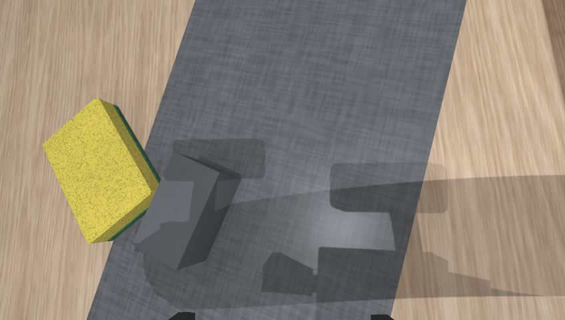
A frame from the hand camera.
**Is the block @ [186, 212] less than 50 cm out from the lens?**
yes

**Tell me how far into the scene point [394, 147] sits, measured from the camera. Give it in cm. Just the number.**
23

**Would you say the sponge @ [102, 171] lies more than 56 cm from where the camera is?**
no

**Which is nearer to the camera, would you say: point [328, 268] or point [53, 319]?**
point [328, 268]

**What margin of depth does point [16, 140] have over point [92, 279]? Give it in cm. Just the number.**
5

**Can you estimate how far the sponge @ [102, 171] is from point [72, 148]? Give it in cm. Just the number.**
4

